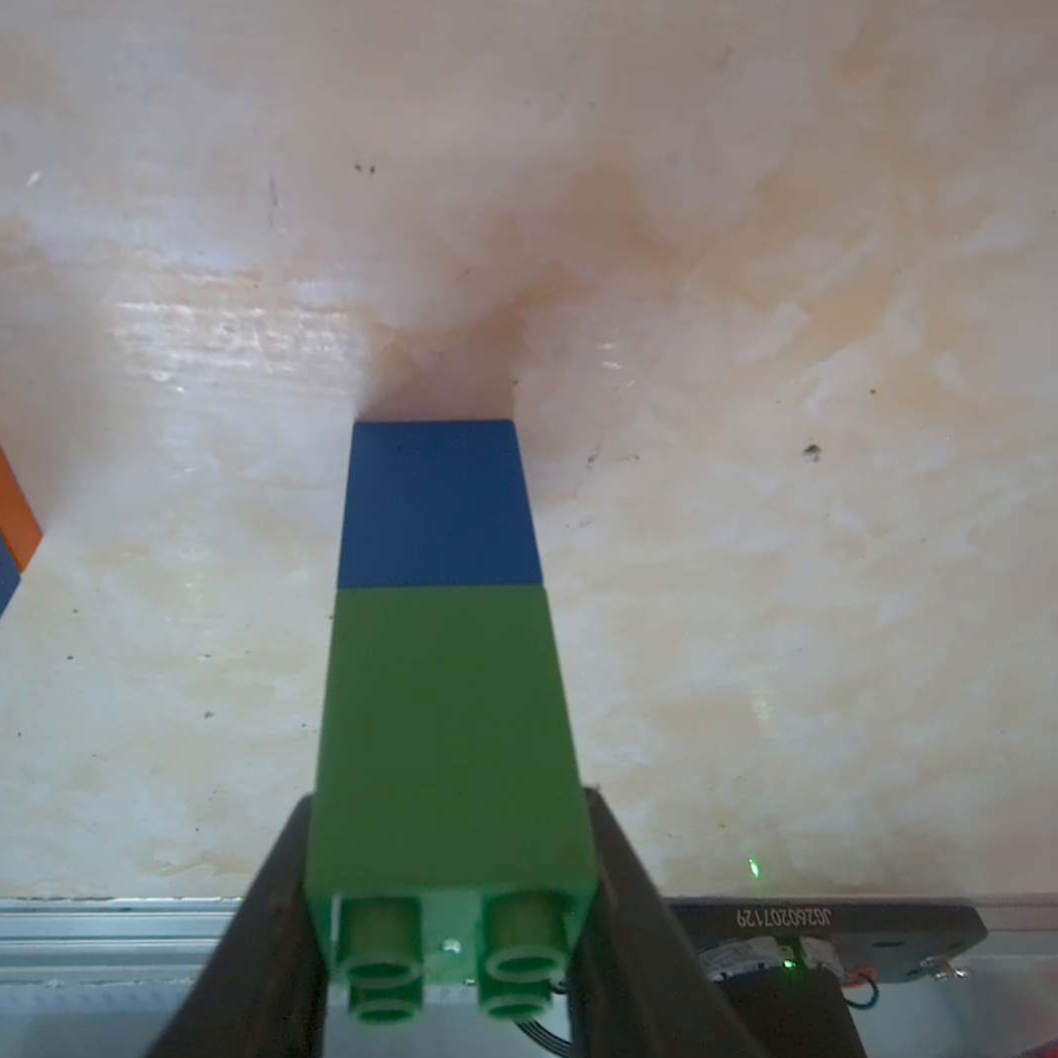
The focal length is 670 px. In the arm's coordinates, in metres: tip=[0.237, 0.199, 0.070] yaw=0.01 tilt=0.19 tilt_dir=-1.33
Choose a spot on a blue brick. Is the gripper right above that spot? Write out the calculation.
Blue brick: pixel (439, 510)
Where the gripper would land: (433, 513)
Gap right in the picture: about 0.001 m
Gap up in the picture: about 0.025 m
Picture right, in the arm's axes = (cos(yaw), sin(yaw)) = (cos(0.01), sin(0.01)) = (1.000, 0.010)
Picture up, in the arm's axes = (-sin(yaw), cos(yaw)) = (-0.010, 1.000)
Move = gap right * picture right + gap up * picture up = 0.001 * (1.000, 0.010) + 0.025 * (-0.010, 1.000) = (0.001, 0.025) m
Goal = tip + move = (0.237, 0.199) + (0.001, 0.025) = (0.238, 0.224) m
Length of the move = sqrt(0.001^2 + 0.025^2) = 0.025 m
Lined up (within 0.02 m)? 0.025 >= 0.02, so no
